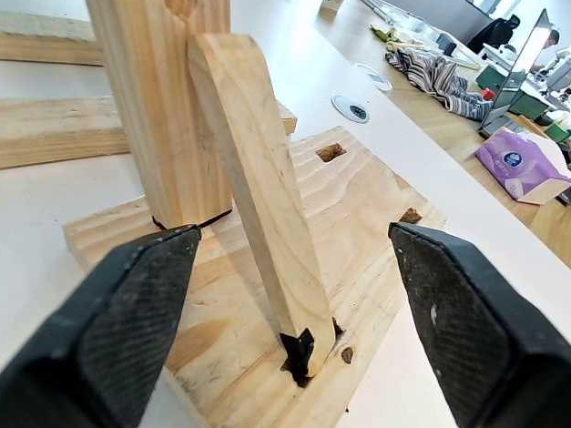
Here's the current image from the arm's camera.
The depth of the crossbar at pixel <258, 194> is 4 inches.
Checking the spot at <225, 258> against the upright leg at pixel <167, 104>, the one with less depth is the upright leg at pixel <167, 104>.
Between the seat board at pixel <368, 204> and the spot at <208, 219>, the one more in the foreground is the spot at <208, 219>.
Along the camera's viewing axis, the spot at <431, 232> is 3 inches out.
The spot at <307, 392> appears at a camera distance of 4 inches.
